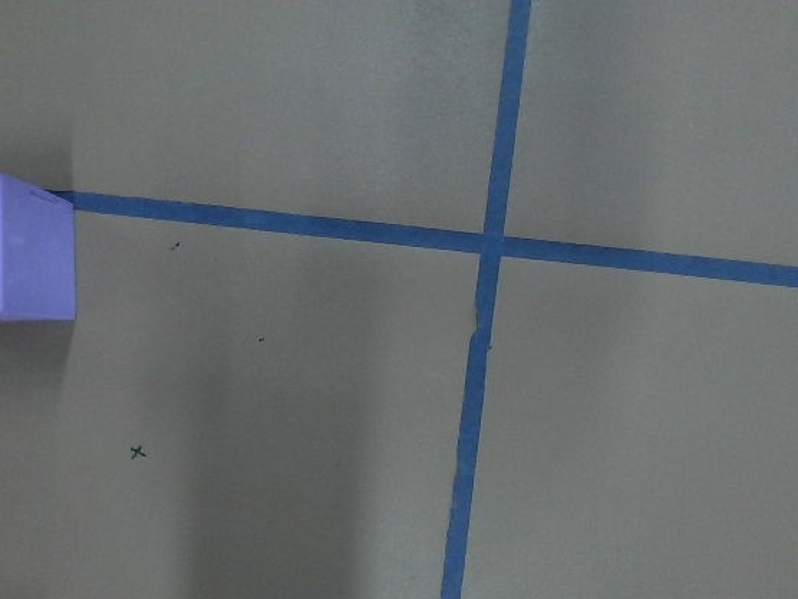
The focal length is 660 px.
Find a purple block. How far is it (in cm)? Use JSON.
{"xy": [2, 246], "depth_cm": 28.0}
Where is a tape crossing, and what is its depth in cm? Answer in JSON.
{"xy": [488, 249], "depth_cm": 33.2}
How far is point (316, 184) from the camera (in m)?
0.34
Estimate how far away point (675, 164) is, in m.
0.33
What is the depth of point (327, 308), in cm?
33.4
